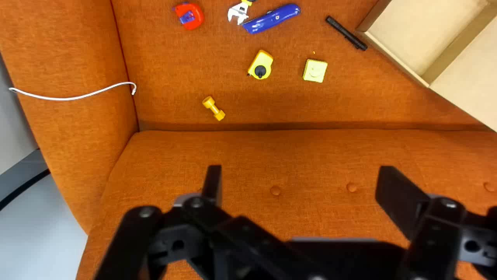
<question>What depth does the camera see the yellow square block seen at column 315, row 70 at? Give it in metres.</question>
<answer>Approx. 0.729 metres</answer>
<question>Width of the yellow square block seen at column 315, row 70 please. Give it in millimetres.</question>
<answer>Approx. 53 millimetres</answer>
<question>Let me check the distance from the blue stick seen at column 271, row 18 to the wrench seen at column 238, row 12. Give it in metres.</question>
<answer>Approx. 0.081 metres</answer>
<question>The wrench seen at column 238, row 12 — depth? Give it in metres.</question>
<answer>Approx. 0.674 metres</answer>
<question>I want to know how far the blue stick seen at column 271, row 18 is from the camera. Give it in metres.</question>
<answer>Approx. 0.670 metres</answer>
